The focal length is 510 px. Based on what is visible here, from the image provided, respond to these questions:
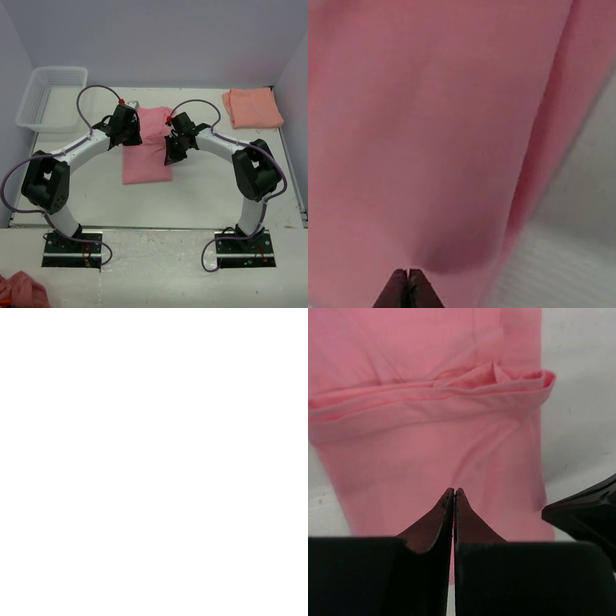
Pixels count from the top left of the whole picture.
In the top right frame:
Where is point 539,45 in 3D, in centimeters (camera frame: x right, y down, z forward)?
(2.0, -2.8, 13.6)

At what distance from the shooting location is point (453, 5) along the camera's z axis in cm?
13.9

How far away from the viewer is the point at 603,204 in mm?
156

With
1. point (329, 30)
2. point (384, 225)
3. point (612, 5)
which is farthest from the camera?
point (384, 225)

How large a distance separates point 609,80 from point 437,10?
49 millimetres

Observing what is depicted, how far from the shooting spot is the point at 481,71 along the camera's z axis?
5.63 inches

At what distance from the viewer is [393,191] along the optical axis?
0.168 metres

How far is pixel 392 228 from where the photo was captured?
0.175 metres

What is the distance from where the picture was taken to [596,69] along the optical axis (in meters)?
0.139

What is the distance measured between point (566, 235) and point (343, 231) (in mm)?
79

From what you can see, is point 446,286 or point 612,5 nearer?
point 612,5

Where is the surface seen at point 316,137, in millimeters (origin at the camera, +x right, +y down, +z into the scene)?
(-49, -6, 168)

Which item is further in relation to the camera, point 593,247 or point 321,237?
point 321,237

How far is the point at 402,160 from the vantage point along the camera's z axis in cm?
16.2

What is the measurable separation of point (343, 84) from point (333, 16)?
0.020m

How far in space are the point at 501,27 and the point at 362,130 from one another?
0.180 feet

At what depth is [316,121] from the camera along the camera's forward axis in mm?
165
